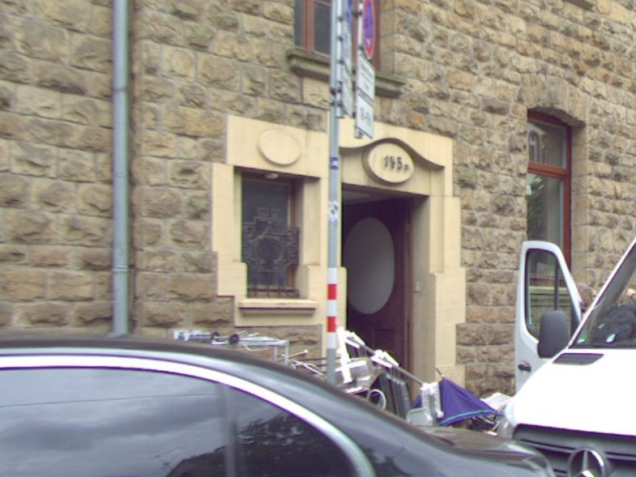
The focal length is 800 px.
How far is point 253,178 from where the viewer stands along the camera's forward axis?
23.1 feet

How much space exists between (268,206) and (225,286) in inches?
51.6

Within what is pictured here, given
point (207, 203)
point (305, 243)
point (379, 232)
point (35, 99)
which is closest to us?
point (35, 99)

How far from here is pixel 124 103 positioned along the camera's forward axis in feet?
20.6

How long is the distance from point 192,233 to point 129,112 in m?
0.97

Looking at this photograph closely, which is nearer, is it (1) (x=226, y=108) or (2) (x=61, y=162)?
(2) (x=61, y=162)

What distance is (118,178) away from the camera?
6.20 meters

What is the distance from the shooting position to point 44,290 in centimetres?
593

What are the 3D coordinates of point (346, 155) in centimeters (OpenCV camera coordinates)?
(27, -72, 739)

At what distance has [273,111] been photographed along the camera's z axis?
682cm

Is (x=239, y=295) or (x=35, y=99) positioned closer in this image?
(x=35, y=99)

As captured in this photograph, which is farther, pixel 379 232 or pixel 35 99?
pixel 379 232

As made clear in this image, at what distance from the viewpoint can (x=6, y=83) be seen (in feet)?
19.2

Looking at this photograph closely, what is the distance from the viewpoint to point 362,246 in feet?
29.5

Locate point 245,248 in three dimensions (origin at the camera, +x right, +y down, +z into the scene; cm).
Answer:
(-57, 8, 681)

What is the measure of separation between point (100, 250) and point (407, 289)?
324 centimetres

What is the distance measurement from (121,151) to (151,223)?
0.54 meters

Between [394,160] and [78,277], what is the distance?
9.83 feet

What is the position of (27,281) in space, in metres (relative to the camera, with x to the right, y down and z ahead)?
(-1.97, 0.30, 5.87)

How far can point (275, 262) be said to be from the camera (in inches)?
278

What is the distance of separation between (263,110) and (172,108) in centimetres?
78

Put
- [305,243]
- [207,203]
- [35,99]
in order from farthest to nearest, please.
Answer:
[305,243], [207,203], [35,99]

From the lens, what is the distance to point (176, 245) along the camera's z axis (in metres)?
6.32
